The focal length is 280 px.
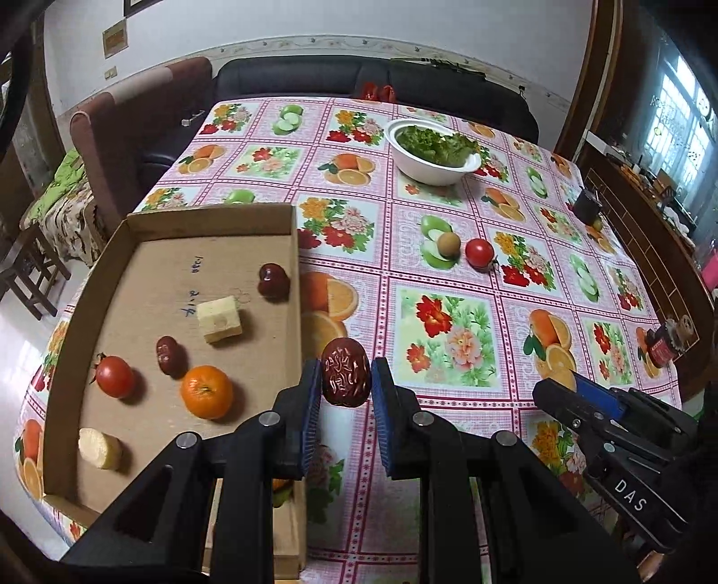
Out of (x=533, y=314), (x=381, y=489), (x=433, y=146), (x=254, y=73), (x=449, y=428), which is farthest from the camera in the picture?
(x=254, y=73)

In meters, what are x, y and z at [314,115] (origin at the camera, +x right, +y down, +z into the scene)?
(-0.054, -0.319, 0.418)

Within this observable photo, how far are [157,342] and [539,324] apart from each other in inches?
13.96

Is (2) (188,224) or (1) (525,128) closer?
(2) (188,224)

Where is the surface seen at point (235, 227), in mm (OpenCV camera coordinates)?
(-114, -70, 268)

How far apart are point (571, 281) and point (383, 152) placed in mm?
348

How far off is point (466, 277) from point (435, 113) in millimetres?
395

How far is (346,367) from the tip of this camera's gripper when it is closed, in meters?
0.018

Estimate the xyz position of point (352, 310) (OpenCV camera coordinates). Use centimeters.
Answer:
(0.6, 1.4, 23.5)

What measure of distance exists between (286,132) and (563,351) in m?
0.506

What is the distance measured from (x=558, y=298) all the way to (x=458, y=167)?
227 millimetres

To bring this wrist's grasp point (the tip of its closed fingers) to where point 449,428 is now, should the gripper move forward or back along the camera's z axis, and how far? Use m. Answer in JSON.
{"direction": "back", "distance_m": 0.059}

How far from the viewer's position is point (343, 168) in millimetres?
372

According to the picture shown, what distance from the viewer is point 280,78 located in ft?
3.592

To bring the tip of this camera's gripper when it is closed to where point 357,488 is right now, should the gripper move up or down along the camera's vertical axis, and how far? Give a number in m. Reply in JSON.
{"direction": "down", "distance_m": 0.092}

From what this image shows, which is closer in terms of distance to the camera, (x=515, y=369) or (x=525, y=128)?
(x=515, y=369)

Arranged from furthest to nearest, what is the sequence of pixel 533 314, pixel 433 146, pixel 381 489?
1. pixel 433 146
2. pixel 533 314
3. pixel 381 489

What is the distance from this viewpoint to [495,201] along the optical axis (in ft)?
1.192

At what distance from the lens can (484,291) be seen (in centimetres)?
25.9

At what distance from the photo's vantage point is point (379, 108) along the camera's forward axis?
43.2cm

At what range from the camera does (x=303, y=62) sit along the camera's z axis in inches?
42.03

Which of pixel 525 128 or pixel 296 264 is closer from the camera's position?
pixel 296 264

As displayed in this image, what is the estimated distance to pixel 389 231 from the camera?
0.984 ft

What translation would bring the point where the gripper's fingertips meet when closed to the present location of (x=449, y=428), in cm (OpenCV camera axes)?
(3.1, 0.5, -5.9)

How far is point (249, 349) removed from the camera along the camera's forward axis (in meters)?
0.199

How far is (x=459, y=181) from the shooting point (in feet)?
1.262

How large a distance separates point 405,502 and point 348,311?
0.521 ft
